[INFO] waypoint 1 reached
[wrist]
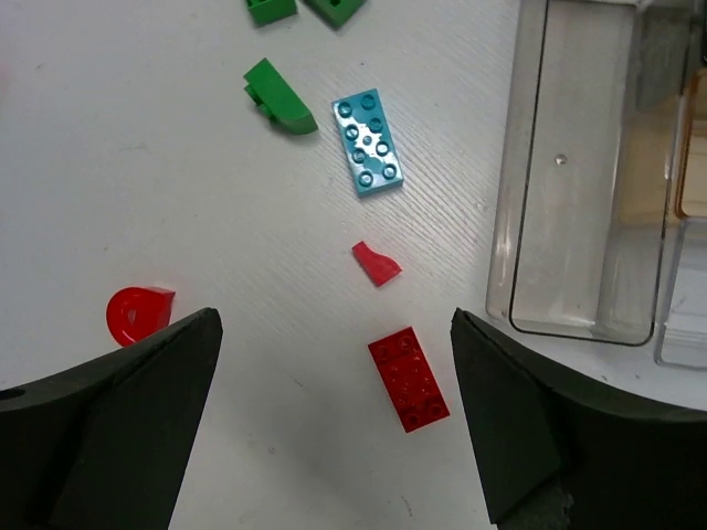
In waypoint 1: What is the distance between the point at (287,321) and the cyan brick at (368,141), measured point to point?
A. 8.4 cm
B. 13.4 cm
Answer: B
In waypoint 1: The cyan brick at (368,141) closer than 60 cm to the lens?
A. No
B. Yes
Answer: B
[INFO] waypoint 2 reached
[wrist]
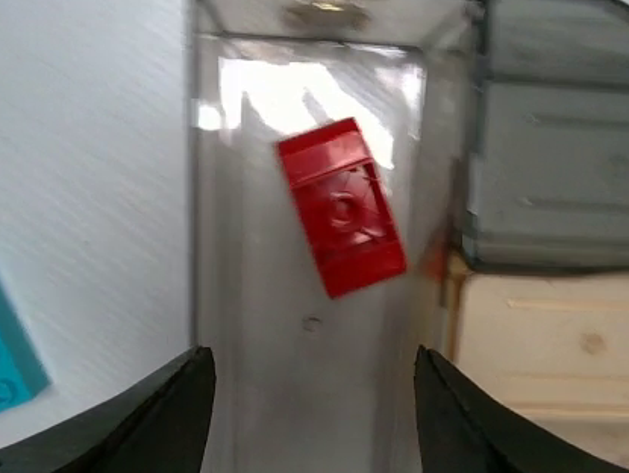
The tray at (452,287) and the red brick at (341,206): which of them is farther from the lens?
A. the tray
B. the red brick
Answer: B
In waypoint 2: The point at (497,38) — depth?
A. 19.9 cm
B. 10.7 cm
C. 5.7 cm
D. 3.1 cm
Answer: A
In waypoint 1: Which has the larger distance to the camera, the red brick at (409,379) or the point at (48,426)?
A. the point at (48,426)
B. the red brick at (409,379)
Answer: B
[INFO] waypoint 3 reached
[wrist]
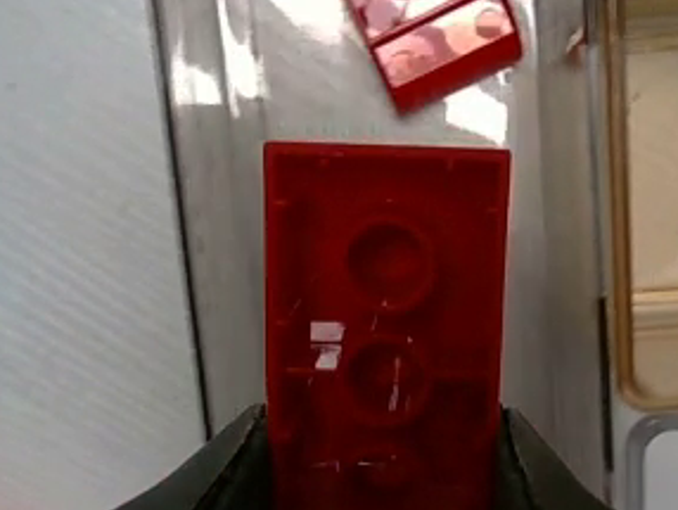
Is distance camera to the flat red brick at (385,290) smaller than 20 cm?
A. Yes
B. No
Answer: A
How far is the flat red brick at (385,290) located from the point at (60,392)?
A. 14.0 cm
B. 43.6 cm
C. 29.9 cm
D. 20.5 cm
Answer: A
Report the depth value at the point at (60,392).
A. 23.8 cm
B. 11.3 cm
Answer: A
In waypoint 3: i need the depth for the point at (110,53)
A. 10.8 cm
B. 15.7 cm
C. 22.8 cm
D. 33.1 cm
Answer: C
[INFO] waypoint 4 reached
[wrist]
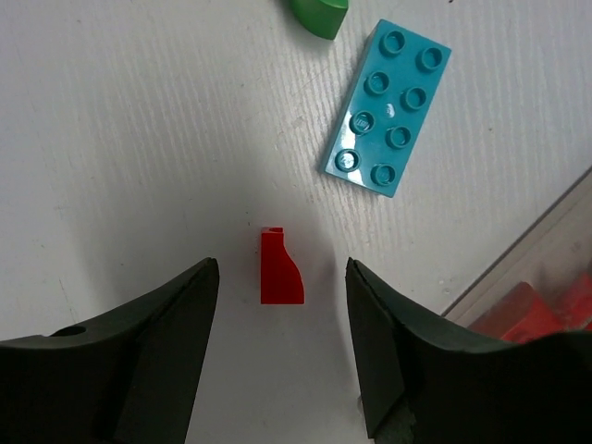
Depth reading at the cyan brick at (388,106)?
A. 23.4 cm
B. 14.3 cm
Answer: B
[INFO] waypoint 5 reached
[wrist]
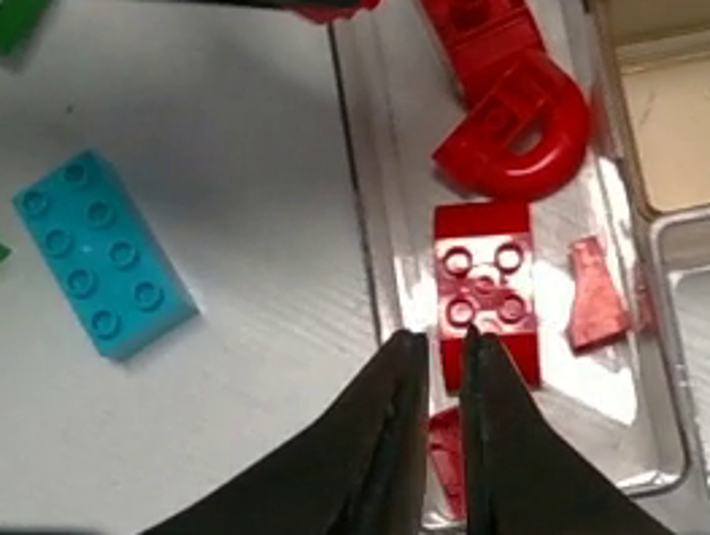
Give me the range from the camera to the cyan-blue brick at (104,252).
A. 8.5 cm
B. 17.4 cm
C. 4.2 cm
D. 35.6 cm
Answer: D
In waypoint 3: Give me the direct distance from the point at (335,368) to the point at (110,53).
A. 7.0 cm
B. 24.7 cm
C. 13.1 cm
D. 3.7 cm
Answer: C
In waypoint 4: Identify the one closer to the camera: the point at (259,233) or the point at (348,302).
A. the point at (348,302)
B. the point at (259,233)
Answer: A
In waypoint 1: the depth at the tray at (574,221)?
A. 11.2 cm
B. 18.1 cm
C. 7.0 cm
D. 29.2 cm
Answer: D
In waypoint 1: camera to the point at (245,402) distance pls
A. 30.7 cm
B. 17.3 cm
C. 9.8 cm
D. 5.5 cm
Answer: A
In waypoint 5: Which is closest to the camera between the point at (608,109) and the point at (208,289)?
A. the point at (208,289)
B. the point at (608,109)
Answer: B
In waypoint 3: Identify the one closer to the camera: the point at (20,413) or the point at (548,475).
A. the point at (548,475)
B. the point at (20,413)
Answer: A
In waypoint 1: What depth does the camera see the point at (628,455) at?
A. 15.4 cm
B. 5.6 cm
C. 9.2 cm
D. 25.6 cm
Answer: B
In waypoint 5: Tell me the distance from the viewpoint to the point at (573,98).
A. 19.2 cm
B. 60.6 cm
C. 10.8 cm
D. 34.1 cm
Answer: D
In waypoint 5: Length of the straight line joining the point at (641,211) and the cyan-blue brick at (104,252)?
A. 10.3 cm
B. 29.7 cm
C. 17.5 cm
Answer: C
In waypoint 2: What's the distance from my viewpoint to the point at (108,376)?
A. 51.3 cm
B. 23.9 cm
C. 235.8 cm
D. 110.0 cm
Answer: B
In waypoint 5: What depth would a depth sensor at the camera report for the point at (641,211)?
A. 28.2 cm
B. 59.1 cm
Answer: A
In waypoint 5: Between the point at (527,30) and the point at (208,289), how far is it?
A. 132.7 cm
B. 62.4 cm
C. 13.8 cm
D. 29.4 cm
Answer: C
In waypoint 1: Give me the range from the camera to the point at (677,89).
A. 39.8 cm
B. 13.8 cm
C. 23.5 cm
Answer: C
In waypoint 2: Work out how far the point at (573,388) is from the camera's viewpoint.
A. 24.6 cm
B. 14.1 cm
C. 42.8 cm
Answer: A
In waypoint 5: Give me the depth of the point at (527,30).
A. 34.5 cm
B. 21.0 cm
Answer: A
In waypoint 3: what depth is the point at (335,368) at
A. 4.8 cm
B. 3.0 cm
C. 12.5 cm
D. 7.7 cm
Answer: C
